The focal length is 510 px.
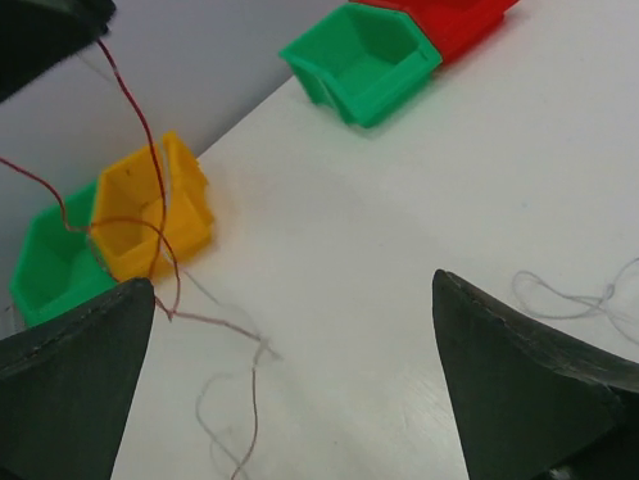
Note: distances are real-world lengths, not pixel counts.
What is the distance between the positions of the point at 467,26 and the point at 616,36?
0.151m

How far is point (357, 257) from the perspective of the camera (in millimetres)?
462

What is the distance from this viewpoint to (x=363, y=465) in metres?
0.336

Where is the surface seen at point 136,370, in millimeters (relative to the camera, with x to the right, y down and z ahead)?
(-48, 34, 133)

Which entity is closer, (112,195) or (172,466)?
(172,466)

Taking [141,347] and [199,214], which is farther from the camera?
[199,214]

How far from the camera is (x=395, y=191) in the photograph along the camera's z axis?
1.620 feet

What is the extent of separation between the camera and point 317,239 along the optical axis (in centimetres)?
50.3

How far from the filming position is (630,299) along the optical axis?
1.062ft

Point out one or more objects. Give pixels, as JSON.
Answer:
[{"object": "red strand", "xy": [150, 140]}]

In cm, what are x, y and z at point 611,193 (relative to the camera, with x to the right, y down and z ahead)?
(21.8, -3.5, 38.0)

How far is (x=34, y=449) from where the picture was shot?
0.278 feet

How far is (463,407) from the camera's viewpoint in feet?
0.400

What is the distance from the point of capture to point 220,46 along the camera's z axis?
71.4cm

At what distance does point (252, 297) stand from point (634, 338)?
1.033 ft

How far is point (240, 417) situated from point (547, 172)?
12.62 inches

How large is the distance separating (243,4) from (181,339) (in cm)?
47.9
